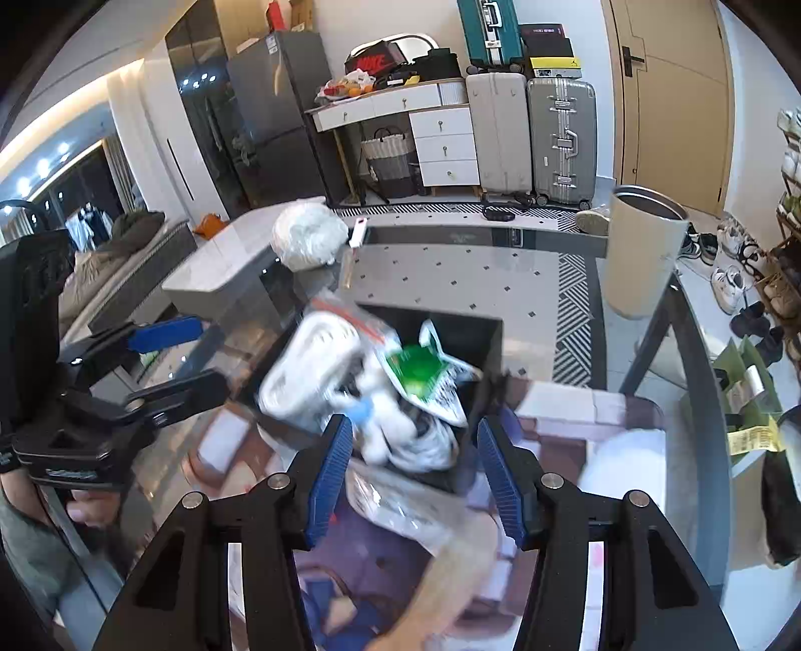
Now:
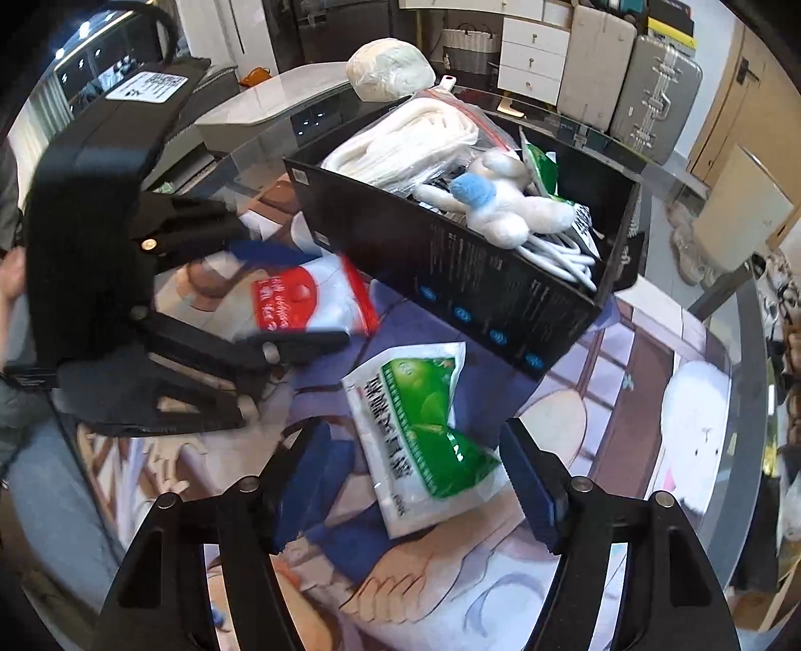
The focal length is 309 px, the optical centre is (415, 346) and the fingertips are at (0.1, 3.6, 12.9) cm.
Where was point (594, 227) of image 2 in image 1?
[475, 368]
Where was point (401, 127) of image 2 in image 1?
[303, 349]
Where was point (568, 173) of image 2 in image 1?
[447, 331]
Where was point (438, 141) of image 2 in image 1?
[329, 359]
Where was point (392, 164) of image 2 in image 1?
[302, 392]
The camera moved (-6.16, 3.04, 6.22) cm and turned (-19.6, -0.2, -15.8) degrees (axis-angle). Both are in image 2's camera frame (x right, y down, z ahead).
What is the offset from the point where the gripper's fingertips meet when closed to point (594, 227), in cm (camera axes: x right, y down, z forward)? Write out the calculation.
Same point in image 1: (475, 368)
Lens distortion: too large to triangulate
Depth ≈ 17.2 cm
Right of the camera ≈ 12.1 cm
Down from the camera ≈ -8.1 cm
From the fingertips = (right, down, depth) - fingertips = (12.1, -8.1, 17.2) - (0.1, 3.6, 12.9) = (12.0, -11.7, 4.3) cm
Between the fingers? no
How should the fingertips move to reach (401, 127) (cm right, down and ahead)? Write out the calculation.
Same point in image 1: (303, 349)
Lens distortion: noticeable, but triangulation still works here
With the camera's turn undone = (303, 349) rotated by (19.6, 0.2, 15.8) degrees = (315, 207)
Disparity in x = 315 - 401 = -86 px
Pixels from centre = 315 - 415 = -100 px
Depth = (focal length × move right - pixels from centre × move ahead) / disparity = (309 × (-6.16) - (-100) × 6.22) / (-86) = (-1903.44 - (-622)) / (-86) = -1281.44 / (-86) = 14.9 cm
Right of the camera ≈ -0.9 cm
Down from the camera ≈ -13.0 cm
From the fingertips = (right, down, depth) - fingertips = (-0.9, -13.0, 14.9) - (0.1, 3.6, 12.9) = (-1.0, -16.6, 2.0) cm
Between the fingers? no
